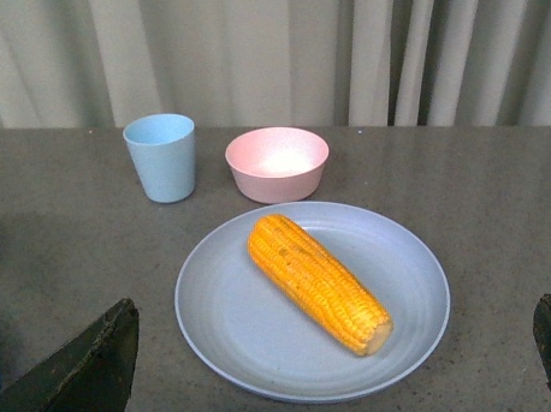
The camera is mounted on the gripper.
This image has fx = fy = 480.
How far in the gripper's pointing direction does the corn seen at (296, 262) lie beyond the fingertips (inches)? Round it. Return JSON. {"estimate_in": 9}
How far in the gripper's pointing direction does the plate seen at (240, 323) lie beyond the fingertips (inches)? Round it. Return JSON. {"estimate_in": 8}
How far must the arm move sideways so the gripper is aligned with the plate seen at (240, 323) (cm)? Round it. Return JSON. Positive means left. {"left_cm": 5}
